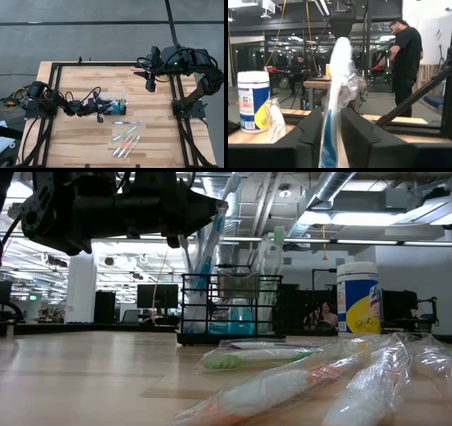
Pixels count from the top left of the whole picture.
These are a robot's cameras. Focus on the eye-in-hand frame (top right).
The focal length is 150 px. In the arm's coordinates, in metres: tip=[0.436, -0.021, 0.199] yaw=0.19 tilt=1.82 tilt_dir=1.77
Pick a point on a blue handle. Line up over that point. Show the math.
Blue handle: pixel (337, 93)
Where the gripper would land: (332, 111)
Gap right in the image ≈ 0.002 m
Gap up in the image ≈ -0.004 m
Image right, in the arm's axes = (cos(yaw), sin(yaw)) = (cos(0.19), sin(0.19)) = (0.982, 0.189)
Image up, in the arm's axes = (-sin(yaw), cos(yaw)) = (-0.189, 0.982)
Move = gap right × image right + gap up × image up = 0.002 × (0.982, 0.189) + (-0.004) × (-0.189, 0.982) = (0.003, -0.004) m
Target = tip + move = (0.436, -0.021) + (0.003, -0.004) = (0.439, -0.025) m
Length of the move = √(0.003² + (-0.004)²) = 0.005 m
Already lined up (within 0.02 m)? 0.005 < 0.02, so yes
